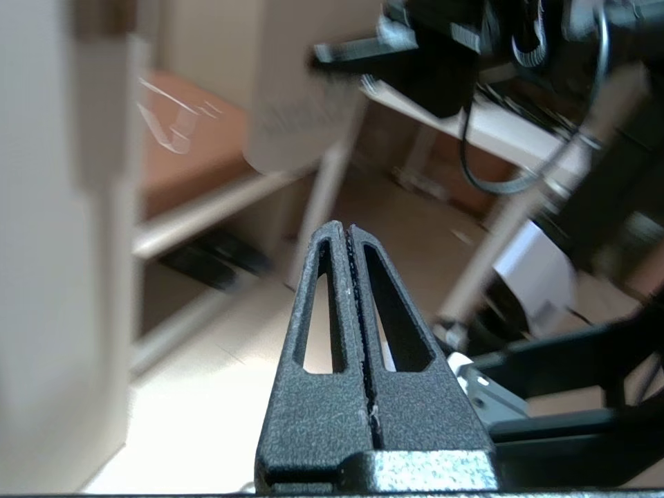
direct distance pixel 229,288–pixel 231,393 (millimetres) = 308
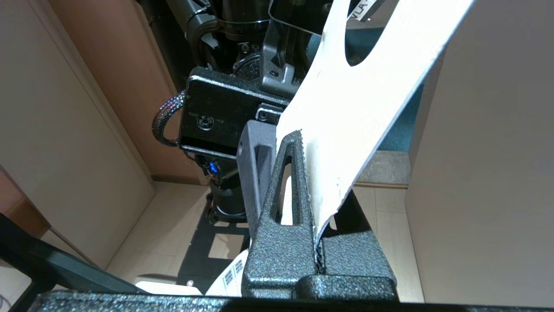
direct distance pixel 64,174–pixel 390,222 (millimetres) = 1278
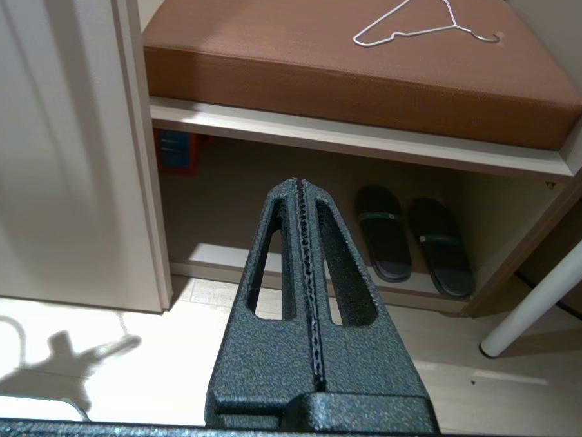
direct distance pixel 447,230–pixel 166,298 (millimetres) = 649
